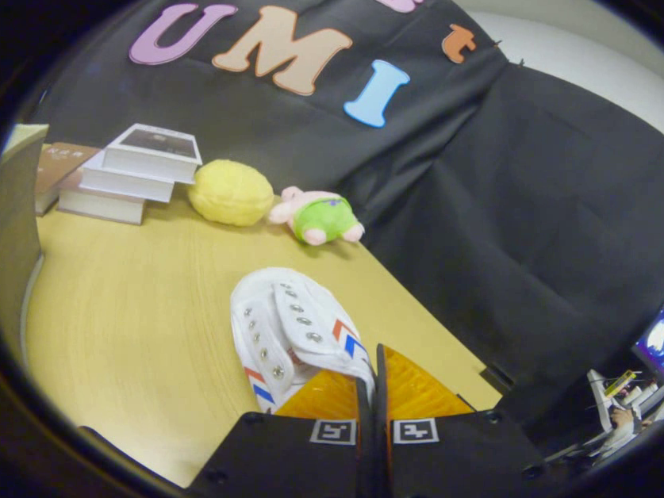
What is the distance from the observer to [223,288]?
1.051ft

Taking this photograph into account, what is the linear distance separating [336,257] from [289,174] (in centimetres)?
41.9

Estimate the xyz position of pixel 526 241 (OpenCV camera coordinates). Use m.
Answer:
(0.637, -0.030, 0.688)

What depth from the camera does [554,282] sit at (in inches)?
23.76

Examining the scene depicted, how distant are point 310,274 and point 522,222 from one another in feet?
2.413

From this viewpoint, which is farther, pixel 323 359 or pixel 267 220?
pixel 267 220

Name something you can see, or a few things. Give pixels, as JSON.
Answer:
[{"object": "wooden table", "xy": [124, 326]}]

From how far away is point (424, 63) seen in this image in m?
0.659

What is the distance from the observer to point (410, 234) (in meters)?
1.001

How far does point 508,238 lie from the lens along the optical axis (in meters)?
0.732

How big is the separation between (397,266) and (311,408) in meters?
0.981

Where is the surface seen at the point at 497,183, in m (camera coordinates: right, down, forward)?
(0.583, -0.276, 0.772)

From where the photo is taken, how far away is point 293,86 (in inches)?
24.18

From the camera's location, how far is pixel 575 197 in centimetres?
56.2

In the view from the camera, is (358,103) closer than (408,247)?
Yes

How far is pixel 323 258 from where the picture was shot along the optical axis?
51.3 centimetres

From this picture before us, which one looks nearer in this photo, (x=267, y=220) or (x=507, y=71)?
(x=267, y=220)

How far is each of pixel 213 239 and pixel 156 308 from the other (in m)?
0.195
